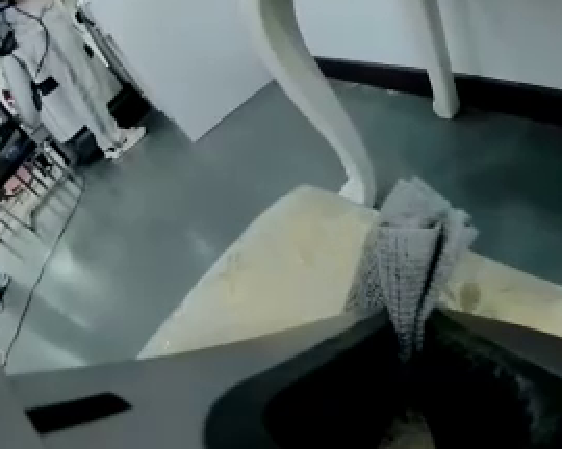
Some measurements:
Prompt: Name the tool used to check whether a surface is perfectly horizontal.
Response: A spirit level

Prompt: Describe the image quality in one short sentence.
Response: The image is soft and slightly blurry, with a cool, greenish tint.

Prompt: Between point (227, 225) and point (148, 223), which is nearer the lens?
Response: point (227, 225)

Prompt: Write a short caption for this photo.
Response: Gripper holding a bunched grey cloth

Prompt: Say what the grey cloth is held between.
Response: The dark gripper jaws

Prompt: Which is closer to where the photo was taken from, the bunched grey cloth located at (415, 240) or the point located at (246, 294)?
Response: the bunched grey cloth

